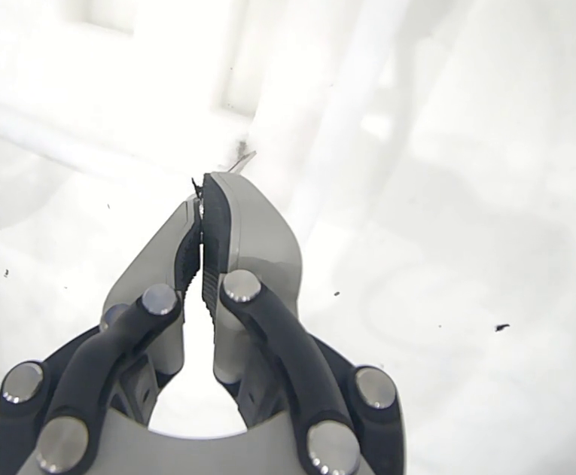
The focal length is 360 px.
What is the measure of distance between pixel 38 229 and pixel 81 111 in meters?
0.155

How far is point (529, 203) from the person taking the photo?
19.8 cm

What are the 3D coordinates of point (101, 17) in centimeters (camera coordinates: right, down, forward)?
(-9.6, -11.5, 16.1)

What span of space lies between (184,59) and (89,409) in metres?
0.159

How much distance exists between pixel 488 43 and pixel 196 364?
29.6 cm

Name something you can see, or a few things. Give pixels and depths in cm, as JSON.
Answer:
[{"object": "small thin metal key", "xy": [242, 160], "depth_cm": 18.0}]

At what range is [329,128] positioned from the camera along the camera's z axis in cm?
16.0

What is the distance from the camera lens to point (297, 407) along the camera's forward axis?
0.069 m

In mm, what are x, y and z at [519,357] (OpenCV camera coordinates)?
(134, 69, 240)

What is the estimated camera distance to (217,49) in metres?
0.160

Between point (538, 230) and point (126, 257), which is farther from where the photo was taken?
point (126, 257)

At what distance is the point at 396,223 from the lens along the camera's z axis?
0.216 metres

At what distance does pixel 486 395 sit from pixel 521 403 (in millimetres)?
20

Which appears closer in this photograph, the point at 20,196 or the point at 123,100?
the point at 123,100

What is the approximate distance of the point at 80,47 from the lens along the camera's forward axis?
0.168 meters

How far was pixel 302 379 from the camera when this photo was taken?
7.3 centimetres

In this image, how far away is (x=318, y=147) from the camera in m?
0.165

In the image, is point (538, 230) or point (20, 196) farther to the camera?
point (20, 196)
